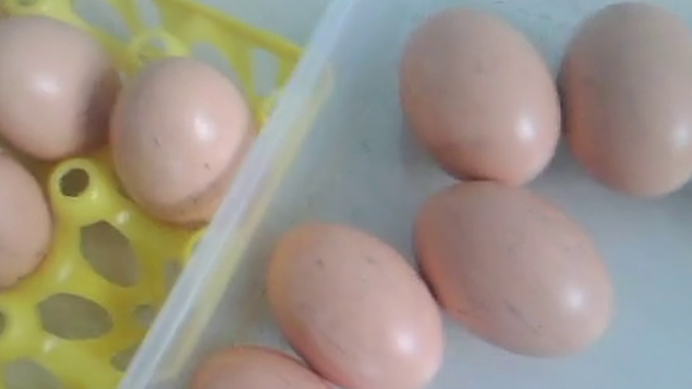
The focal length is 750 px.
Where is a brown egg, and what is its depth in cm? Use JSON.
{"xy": [639, 88], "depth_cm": 20.8}
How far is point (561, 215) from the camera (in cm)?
20.7
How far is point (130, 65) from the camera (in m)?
0.235
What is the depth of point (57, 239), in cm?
23.6
